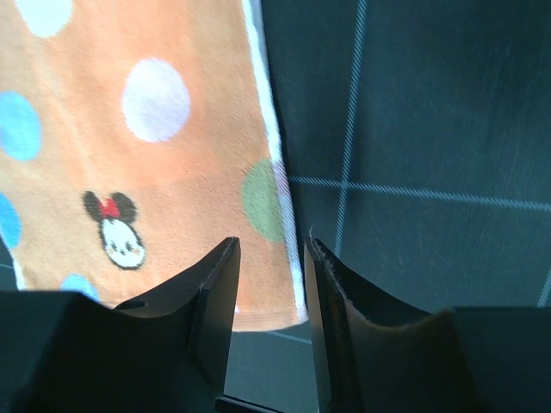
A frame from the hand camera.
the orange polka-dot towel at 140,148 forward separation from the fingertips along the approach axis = 2.9 in
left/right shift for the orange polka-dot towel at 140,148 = 3.1 in left
